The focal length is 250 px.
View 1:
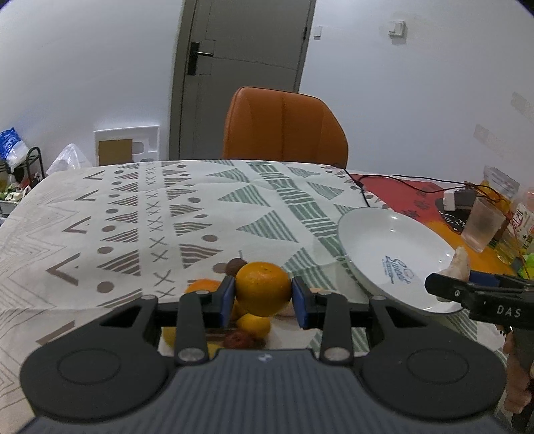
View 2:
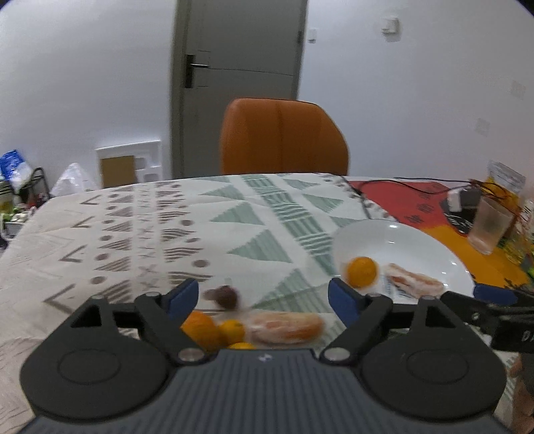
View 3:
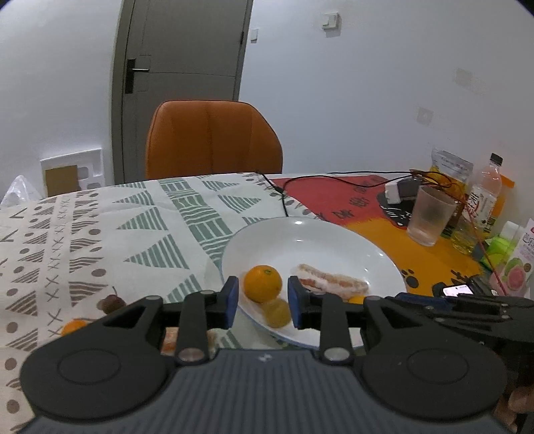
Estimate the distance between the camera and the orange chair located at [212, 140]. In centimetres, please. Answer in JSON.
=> {"estimate_cm": 78.3}
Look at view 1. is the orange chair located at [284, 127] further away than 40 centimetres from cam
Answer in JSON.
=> {"estimate": true}
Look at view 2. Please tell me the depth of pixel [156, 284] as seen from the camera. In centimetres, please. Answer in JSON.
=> {"estimate_cm": 24.5}
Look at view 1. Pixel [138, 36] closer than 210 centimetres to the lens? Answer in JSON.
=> {"estimate": true}
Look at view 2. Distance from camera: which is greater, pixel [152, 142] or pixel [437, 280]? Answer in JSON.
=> {"estimate": "pixel [152, 142]"}
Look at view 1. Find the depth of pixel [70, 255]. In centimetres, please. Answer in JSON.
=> {"estimate_cm": 21.5}
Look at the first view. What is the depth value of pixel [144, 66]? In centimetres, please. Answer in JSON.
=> {"estimate_cm": 118.6}
